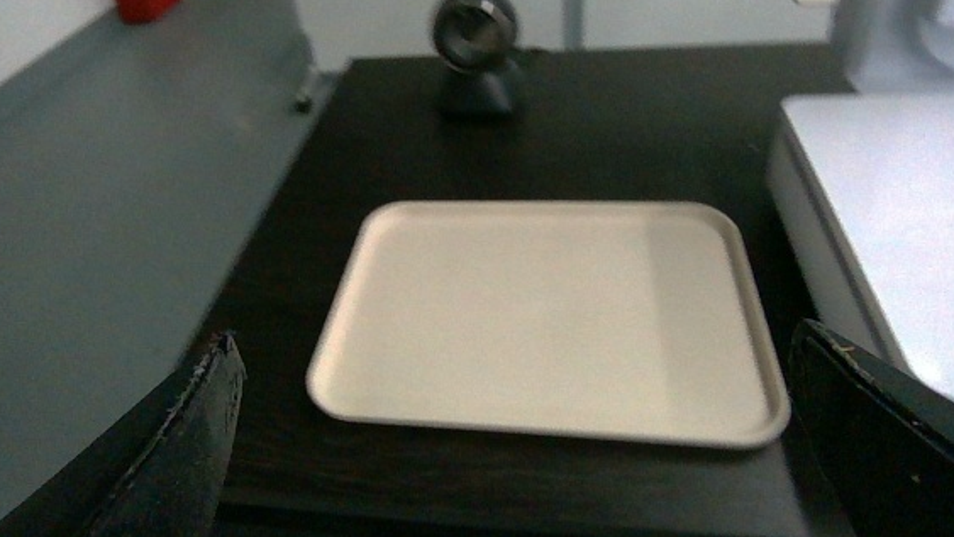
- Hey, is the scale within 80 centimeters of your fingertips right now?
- yes
